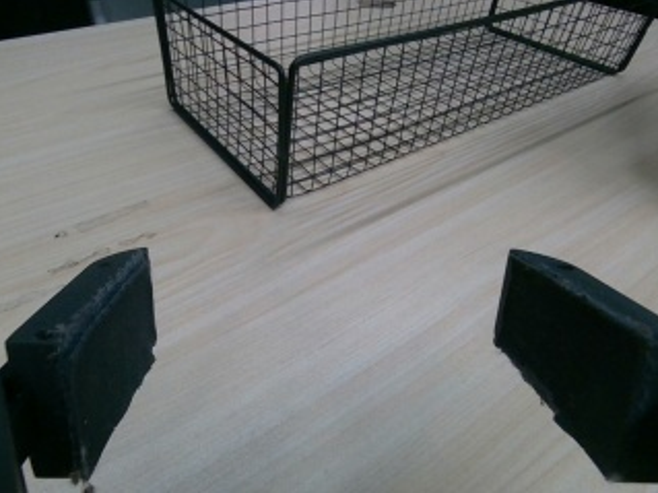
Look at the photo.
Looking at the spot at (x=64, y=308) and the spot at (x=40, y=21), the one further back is the spot at (x=40, y=21).
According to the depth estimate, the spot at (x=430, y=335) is 20 centimetres from the camera.
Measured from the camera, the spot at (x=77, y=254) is 21 centimetres away.
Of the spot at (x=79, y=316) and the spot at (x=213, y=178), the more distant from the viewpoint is the spot at (x=213, y=178).
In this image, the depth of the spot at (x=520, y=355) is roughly 9 centimetres.
